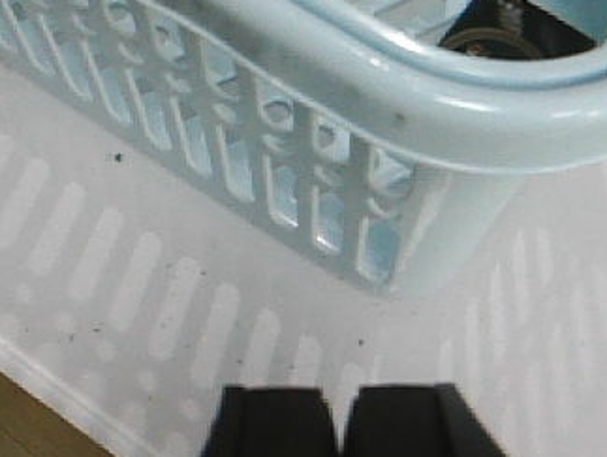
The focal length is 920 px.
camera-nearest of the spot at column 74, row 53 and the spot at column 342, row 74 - The spot at column 342, row 74
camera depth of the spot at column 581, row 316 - 36 centimetres
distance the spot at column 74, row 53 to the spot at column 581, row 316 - 22 centimetres
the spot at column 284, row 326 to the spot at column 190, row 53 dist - 13 centimetres
